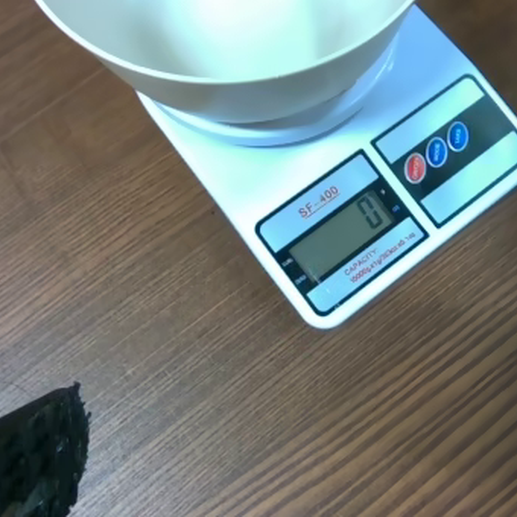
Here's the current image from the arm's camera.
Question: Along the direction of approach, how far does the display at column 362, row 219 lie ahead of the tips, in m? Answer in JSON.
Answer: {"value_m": 0.154}

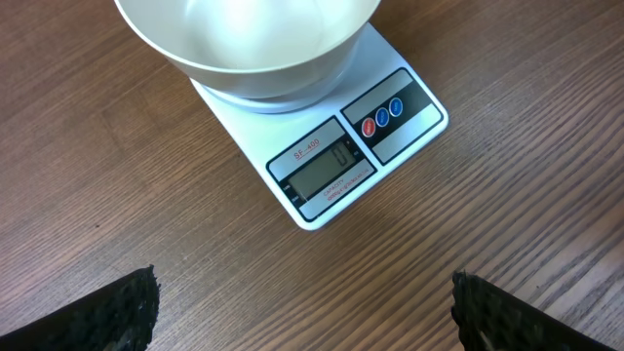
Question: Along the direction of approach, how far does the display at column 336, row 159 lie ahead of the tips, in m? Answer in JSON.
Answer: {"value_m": 0.155}

